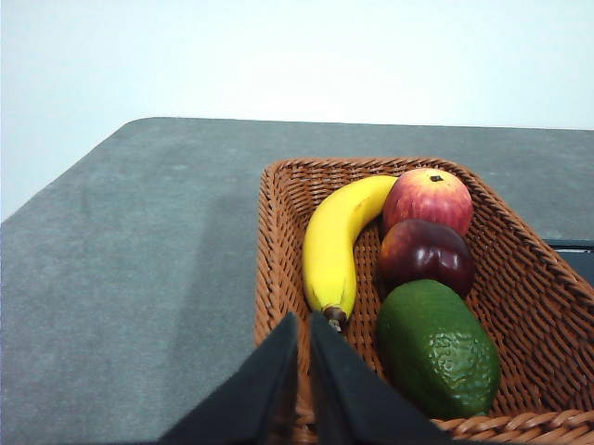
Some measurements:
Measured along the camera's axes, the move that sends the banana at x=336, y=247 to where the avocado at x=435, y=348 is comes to 4.4 centimetres right, 4.6 centimetres down and 8.4 centimetres back.
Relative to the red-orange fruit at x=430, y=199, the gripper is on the left.
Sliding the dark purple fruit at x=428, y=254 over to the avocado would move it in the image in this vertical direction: down.
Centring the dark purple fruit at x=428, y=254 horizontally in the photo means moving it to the left.
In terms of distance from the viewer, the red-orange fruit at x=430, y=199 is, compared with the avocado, farther.
